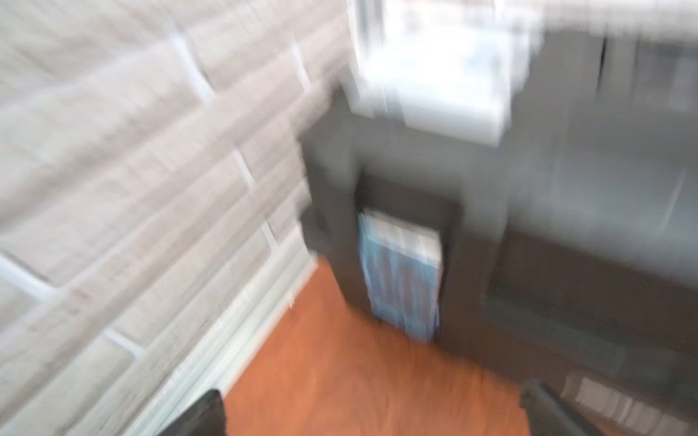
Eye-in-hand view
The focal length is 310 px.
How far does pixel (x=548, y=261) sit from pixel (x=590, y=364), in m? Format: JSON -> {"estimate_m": 0.059}
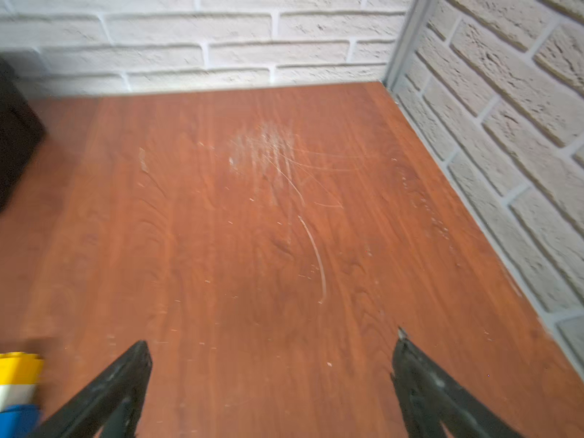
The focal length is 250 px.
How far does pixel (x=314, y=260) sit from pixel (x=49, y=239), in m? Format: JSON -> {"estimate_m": 0.349}
